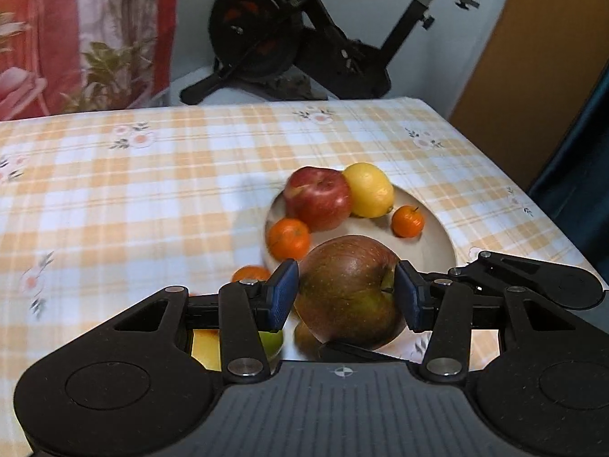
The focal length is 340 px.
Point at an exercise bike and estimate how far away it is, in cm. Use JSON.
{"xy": [259, 35], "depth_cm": 123.5}
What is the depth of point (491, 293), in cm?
16.7
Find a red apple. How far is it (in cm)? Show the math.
Position in the image: (317, 194)
Opposite edges: (284, 198), (351, 198)
Apparent span = 351 − 284 = 67 px
Actual span ≈ 6.2 cm
Depth = focal length × actual span ÷ apparent span = 340 × 6.2 ÷ 67 = 31.5 cm
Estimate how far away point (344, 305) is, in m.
0.141
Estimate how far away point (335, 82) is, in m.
1.300
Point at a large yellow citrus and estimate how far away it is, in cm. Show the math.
Position in the image: (372, 192)
Opposite edges: (364, 162), (376, 217)
Apparent span = √((376 − 364)² + (217 − 162)²) = 56 px
Actual span ≈ 5.8 cm
Depth = focal length × actual span ÷ apparent span = 340 × 5.8 ÷ 56 = 35.2 cm
